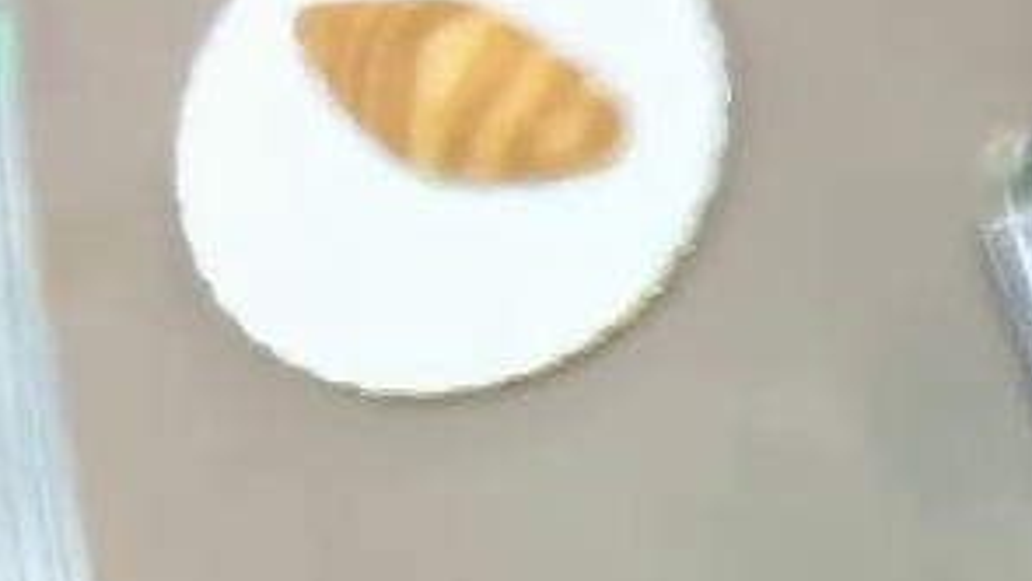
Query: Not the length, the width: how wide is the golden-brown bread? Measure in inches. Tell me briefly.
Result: Somewhere near 3 inches.
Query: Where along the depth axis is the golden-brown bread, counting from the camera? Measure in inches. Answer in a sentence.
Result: I'd estimate 17 inches.
